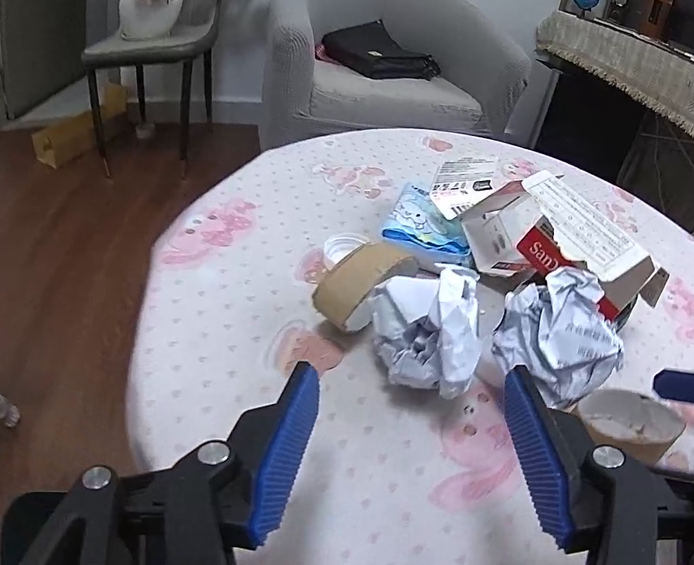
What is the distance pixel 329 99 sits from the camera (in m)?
0.964

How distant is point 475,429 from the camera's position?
16.9cm

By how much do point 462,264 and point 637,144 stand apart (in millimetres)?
1667

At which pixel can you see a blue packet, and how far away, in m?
[421, 225], 0.258 m

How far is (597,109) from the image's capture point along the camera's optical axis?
1.301 metres

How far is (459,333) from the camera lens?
0.473ft

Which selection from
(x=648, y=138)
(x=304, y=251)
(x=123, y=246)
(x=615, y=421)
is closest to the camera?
(x=615, y=421)

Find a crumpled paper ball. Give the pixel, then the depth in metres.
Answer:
[428, 339], 0.159 metres

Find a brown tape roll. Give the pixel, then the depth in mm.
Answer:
(359, 280), 185 mm

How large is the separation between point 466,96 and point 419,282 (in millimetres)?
1116

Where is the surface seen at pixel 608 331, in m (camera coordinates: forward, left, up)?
(0.148, -0.105, -0.021)

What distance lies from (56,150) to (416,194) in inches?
61.06

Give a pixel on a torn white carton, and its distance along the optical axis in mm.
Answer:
[559, 242], 172 mm

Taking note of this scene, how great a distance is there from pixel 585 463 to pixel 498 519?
0.298 feet

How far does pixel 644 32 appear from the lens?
115.2 centimetres

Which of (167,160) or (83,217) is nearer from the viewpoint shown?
(83,217)

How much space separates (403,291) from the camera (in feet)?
0.529

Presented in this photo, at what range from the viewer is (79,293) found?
86.8 cm

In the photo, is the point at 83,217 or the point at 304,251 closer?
the point at 304,251

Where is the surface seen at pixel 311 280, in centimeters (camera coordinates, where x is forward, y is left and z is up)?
(22.9, 1.9, 0.1)

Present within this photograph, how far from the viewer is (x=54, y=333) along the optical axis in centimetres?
77.4
